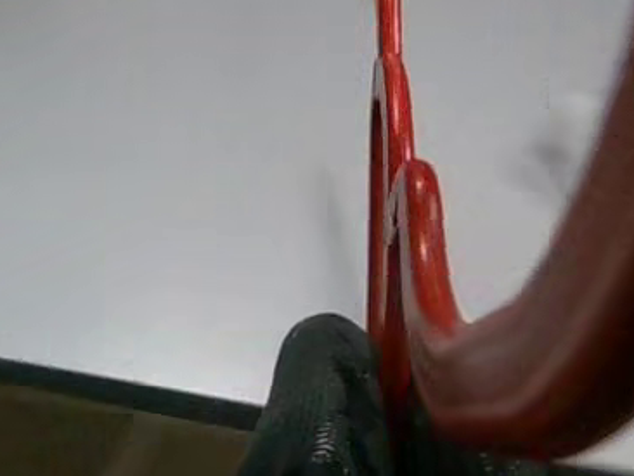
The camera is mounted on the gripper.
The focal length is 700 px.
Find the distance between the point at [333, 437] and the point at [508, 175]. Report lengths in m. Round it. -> 0.33 m.
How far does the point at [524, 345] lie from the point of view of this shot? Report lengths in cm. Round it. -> 6 cm.
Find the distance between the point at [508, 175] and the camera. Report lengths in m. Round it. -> 0.37 m.
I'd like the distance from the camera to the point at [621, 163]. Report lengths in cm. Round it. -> 5 cm.
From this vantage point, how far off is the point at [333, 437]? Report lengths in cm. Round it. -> 6 cm.
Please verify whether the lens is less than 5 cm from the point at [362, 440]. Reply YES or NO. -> NO.
